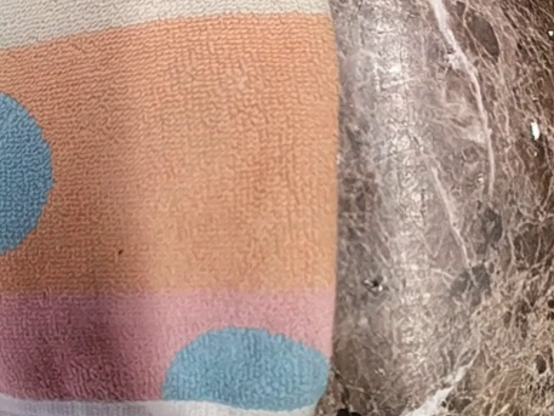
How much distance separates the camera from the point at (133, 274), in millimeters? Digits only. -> 91
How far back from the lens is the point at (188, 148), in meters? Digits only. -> 0.088
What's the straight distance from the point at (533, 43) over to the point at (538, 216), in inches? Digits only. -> 2.1
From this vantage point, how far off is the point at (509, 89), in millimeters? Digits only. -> 107
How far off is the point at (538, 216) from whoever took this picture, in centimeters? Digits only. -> 11.0
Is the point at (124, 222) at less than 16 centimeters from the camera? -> Yep
